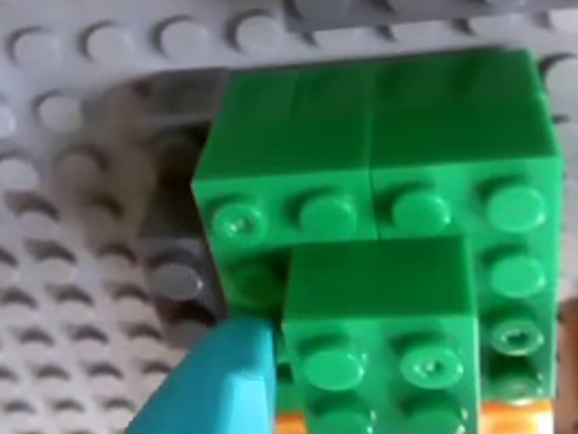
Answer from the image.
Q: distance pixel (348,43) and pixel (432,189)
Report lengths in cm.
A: Roughly 2.3 centimeters.
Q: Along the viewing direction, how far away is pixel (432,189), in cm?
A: Roughly 7.0 centimeters.
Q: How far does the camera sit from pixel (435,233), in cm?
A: Roughly 7.3 centimeters.
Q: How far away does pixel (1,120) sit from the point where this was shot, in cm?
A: Roughly 9.2 centimeters.
